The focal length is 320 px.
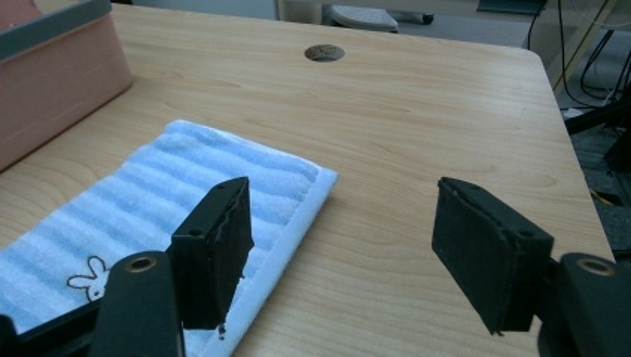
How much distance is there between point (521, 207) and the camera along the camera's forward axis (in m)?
0.221

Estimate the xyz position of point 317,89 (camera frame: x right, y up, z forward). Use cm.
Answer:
(0.3, 9.1, 33.3)

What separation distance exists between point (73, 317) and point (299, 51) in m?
0.388

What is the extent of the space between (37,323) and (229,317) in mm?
93

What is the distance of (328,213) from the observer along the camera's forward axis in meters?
0.220

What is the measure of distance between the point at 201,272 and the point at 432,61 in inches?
14.95

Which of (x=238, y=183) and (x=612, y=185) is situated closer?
(x=238, y=183)

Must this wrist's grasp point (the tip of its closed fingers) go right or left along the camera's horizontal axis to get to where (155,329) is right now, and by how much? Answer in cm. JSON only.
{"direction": "left", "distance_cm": 3.3}

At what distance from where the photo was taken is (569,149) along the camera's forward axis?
0.865ft

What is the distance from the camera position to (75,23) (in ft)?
0.874

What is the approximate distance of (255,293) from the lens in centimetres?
16.4

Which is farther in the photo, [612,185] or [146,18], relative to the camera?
[612,185]

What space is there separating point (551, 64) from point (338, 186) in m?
1.441

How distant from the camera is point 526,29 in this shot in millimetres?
1837

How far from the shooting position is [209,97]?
328 millimetres

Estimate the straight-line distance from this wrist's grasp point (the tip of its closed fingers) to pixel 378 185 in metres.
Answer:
0.131

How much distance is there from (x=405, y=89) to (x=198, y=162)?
0.216m

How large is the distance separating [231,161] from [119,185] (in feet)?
0.246

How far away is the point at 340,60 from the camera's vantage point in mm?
381

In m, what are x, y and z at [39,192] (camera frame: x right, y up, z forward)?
(-0.205, -0.011, 0.239)

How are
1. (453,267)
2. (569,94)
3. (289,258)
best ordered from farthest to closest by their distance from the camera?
(569,94) → (289,258) → (453,267)

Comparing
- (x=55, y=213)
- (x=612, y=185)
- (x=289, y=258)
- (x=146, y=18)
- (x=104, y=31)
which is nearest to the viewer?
(x=289, y=258)

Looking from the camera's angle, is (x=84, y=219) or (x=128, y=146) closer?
(x=84, y=219)

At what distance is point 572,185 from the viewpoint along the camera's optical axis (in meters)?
0.235

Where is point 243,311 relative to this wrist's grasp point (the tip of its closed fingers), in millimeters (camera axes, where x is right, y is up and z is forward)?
(-44, -59, 46)

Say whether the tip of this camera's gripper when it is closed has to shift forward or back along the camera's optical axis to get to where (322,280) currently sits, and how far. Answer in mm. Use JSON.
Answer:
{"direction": "forward", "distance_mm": 73}

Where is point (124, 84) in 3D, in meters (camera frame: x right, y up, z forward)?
(-0.197, 0.098, 0.333)
